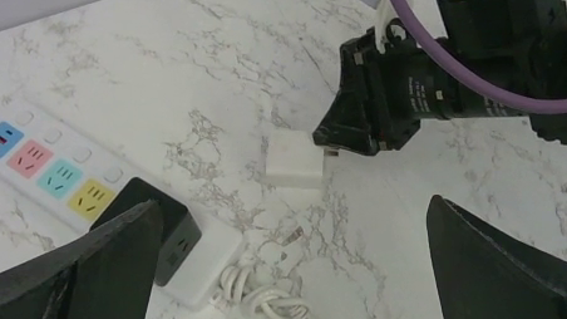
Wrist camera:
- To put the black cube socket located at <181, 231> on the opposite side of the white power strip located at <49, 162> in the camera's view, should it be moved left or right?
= left
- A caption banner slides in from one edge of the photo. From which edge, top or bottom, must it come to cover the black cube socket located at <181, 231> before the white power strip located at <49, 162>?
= bottom
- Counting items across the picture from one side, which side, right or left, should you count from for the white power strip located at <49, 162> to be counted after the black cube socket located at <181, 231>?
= right
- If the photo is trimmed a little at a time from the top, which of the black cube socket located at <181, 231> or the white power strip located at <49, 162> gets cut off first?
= the white power strip
